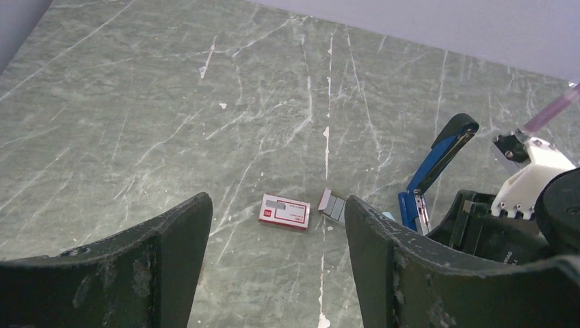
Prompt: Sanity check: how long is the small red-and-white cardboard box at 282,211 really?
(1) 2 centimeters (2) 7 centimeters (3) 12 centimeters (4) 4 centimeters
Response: (2) 7 centimeters

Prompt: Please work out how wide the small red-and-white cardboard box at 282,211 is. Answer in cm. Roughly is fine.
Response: 4 centimeters.

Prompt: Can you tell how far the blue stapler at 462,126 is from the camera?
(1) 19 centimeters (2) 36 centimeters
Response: (2) 36 centimeters

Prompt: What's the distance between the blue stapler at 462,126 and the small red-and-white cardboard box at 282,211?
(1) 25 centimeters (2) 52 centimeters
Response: (1) 25 centimeters

